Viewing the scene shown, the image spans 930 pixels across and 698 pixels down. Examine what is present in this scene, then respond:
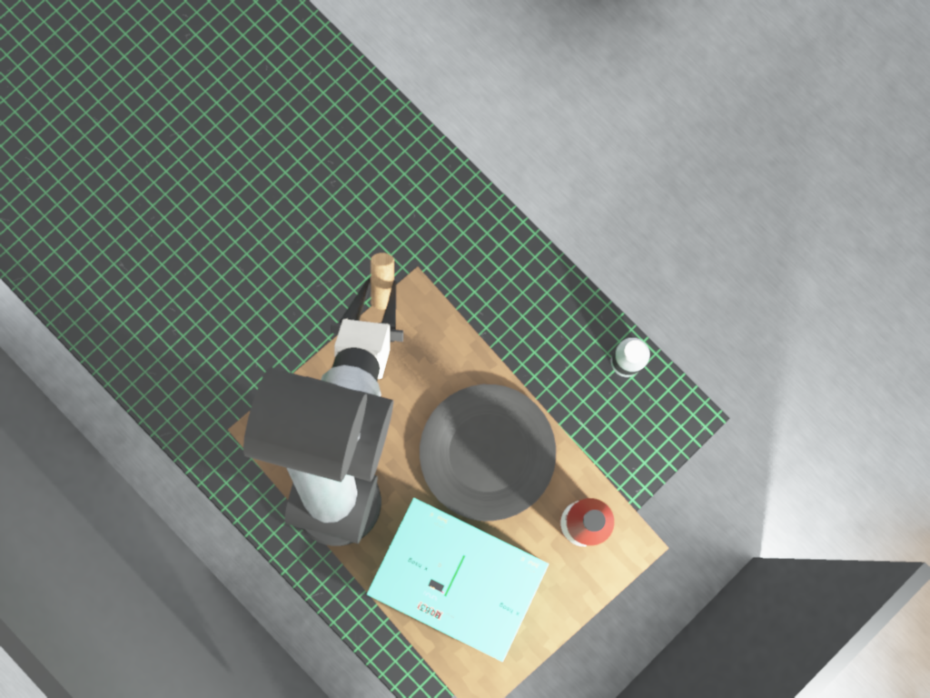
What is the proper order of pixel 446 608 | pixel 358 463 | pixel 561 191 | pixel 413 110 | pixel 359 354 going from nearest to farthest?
pixel 358 463 < pixel 359 354 < pixel 446 608 < pixel 413 110 < pixel 561 191

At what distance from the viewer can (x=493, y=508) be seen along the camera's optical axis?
2.02 meters

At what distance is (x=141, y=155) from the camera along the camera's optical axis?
210.7cm

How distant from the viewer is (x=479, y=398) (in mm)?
2040

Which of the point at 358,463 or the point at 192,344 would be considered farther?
the point at 192,344

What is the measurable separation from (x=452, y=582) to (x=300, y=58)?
846 millimetres

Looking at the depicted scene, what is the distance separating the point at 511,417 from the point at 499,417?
0.02 metres

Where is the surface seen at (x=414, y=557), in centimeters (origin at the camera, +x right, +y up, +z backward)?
(-7.3, -30.0, -195.5)

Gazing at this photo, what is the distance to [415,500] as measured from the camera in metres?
1.97

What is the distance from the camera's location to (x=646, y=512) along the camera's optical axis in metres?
2.93

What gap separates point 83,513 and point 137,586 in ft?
0.63

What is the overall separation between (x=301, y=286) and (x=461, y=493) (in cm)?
40.1

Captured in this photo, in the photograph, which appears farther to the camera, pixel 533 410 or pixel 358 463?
pixel 533 410

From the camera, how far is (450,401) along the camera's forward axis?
80.15 inches

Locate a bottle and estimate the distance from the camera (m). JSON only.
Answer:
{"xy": [587, 522], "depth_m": 1.837}

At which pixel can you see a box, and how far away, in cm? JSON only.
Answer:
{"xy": [458, 579], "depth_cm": 195.0}

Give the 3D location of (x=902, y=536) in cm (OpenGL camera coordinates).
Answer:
(94.3, -40.5, -292.7)

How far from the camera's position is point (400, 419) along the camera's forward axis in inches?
80.62

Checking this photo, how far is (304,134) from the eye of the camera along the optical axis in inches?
83.18
